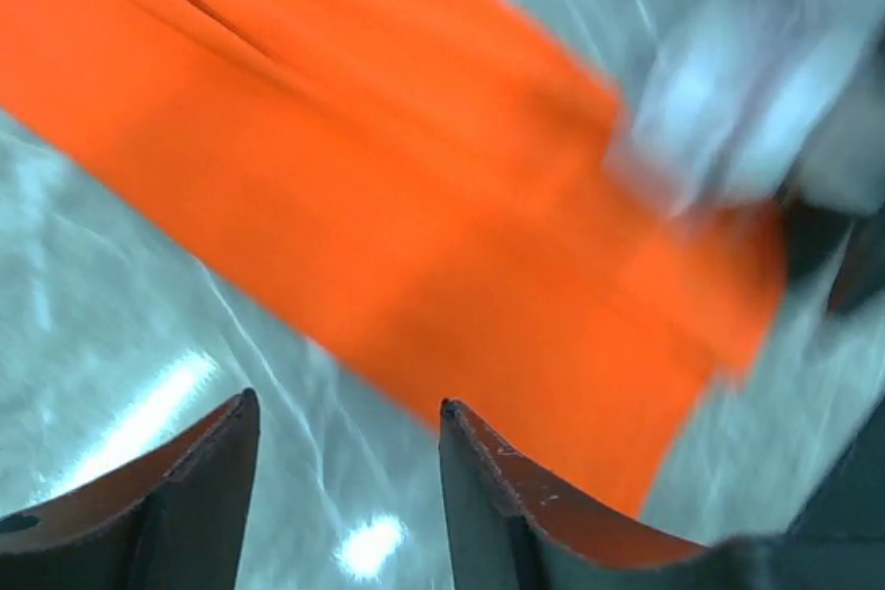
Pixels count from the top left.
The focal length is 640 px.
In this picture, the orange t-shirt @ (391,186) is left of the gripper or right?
Right.

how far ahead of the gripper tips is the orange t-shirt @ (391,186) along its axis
18.3cm.

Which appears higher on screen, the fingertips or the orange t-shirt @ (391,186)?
The orange t-shirt @ (391,186).

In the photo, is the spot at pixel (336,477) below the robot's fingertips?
Yes.

